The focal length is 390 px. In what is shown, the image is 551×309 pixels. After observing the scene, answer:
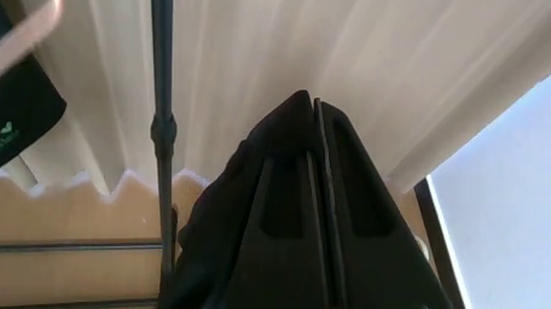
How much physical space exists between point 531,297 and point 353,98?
714mm

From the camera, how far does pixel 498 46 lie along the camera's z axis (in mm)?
878

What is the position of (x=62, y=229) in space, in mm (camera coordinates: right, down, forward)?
(-655, 232, 1218)

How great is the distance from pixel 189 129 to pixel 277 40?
17.16 inches

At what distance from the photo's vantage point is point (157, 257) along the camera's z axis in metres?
1.239

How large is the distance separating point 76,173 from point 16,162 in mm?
189

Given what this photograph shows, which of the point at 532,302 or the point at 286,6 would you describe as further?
the point at 532,302

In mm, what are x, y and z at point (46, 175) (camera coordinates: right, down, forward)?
(-705, 65, 1213)

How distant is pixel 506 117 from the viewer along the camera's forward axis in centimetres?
113.9

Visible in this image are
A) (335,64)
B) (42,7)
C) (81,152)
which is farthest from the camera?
(81,152)

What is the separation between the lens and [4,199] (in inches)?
47.96

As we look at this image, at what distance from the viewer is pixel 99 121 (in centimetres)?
102.1

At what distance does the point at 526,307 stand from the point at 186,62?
1088 millimetres

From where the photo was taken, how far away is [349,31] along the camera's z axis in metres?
0.806

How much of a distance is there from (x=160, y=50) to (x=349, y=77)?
64.5cm

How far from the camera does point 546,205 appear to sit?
1.008 metres

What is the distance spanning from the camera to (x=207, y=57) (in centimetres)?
86.0

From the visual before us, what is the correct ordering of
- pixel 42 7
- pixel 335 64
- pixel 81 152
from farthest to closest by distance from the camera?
pixel 81 152, pixel 335 64, pixel 42 7

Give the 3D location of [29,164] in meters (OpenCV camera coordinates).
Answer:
(-0.704, 0.029, 1.125)

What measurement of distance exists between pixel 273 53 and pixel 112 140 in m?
0.578

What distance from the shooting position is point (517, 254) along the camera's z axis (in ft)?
3.571

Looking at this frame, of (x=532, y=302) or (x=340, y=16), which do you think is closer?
(x=340, y=16)

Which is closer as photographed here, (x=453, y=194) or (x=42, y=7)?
(x=42, y=7)
